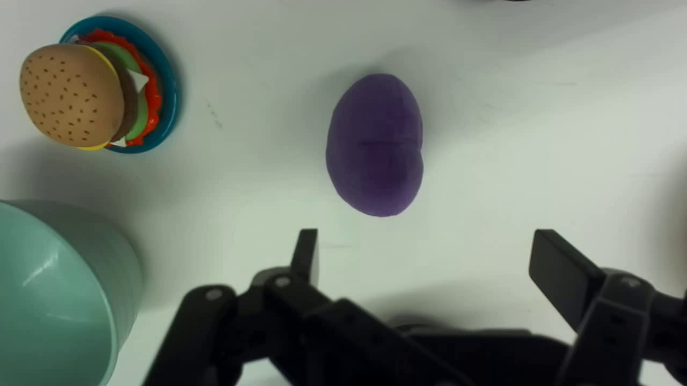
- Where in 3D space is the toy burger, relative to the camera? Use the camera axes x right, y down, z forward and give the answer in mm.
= (-150, -65, 239)
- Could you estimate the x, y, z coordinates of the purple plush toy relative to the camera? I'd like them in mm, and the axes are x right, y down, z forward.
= (17, -36, 219)
